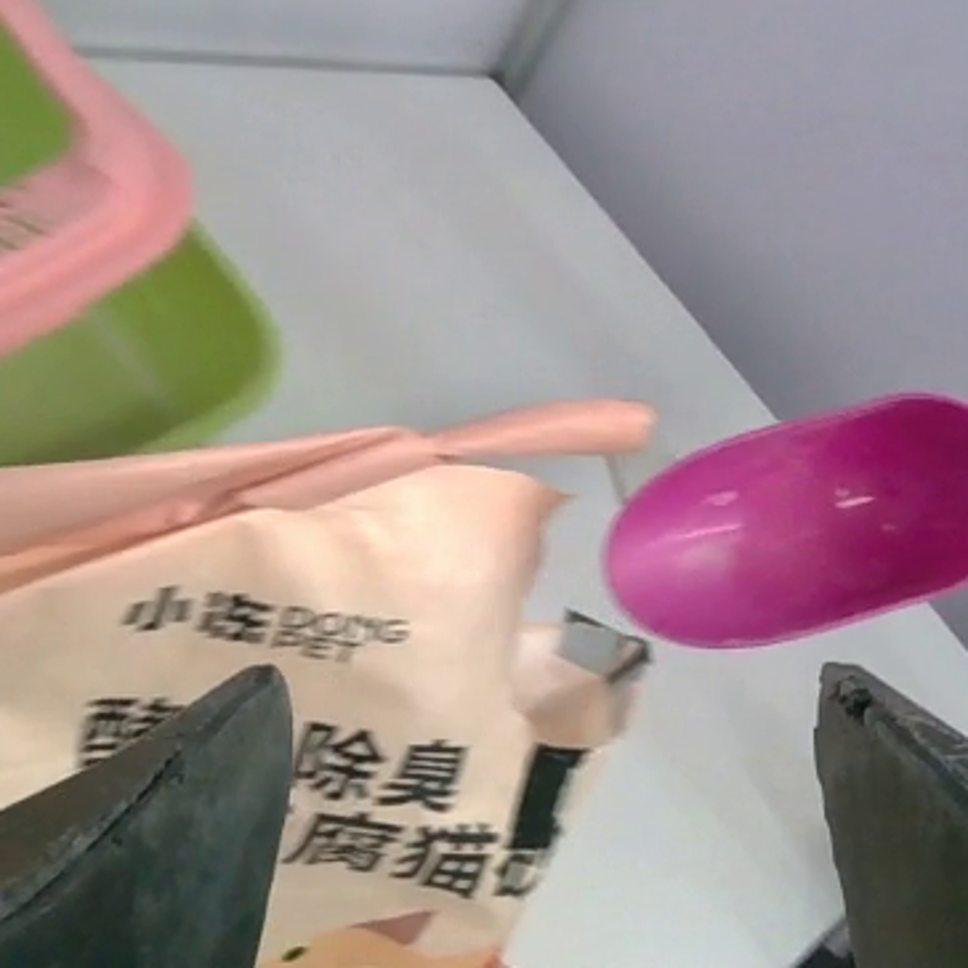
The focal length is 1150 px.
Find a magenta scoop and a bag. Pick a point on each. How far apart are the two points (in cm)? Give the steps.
Magenta scoop: pixel (836, 514), depth ≈ 31.4 cm
Bag: pixel (131, 575), depth ≈ 25.4 cm
Difference in the image plane ≈ 17.2 cm
Depth difference = 31.4 - 25.4 = 6.0 cm
Total distance = √(difference in the image plane² + depth difference²) = √(17.2² + 6.0²) = 18.2 cm
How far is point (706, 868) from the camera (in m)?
0.60
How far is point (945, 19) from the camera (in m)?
0.80
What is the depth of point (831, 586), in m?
0.31
